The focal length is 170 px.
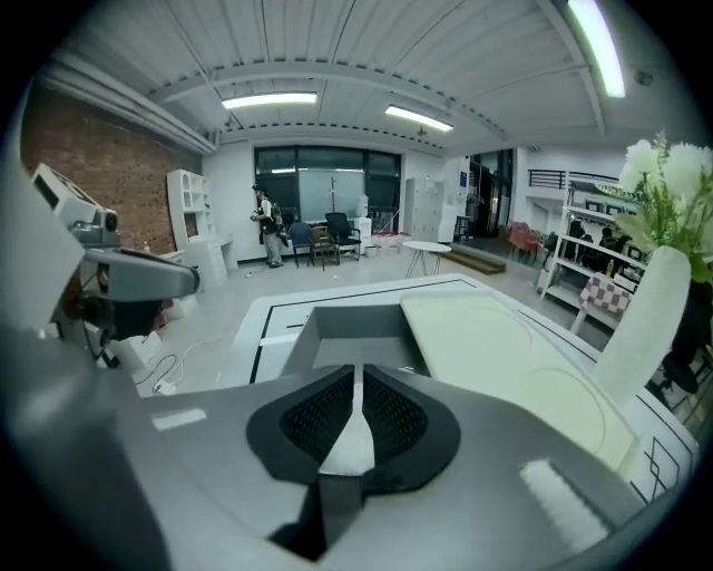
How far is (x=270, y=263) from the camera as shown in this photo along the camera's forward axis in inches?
116.40

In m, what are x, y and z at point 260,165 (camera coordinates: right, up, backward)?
(-2.111, 2.469, -2.854)

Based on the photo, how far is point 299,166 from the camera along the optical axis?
10.328 ft

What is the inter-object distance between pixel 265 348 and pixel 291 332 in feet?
0.150

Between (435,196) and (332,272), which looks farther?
(435,196)

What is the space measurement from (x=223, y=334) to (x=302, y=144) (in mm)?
3874

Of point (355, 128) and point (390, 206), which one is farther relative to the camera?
point (390, 206)

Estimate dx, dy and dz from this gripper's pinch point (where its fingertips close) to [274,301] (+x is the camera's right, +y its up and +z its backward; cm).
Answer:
(-16.8, 1.0, -21.8)

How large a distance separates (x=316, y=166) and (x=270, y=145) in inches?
44.83

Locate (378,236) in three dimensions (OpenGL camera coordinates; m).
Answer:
(0.435, 0.986, -3.659)

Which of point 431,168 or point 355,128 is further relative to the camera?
point 431,168

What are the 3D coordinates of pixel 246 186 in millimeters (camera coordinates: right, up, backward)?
(-2281, 1918, -2769)

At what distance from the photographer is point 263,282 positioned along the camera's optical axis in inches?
91.09

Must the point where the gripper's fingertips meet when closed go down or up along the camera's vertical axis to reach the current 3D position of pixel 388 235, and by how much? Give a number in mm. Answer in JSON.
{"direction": "up", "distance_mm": 1098}

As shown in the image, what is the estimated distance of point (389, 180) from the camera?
391.2 centimetres

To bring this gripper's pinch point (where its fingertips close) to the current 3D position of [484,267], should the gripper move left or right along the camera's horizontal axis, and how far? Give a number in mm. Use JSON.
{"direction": "right", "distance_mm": 2361}

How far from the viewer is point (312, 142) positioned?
2.933 m

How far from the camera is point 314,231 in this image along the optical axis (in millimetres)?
2971

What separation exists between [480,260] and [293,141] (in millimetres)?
4660

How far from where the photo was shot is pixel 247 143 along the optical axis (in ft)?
8.086

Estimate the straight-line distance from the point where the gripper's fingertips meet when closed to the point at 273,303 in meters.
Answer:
0.270

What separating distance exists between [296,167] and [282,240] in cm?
174.5

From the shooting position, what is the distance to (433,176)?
3.705 m

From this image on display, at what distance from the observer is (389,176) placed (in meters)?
3.863

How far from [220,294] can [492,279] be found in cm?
425.0
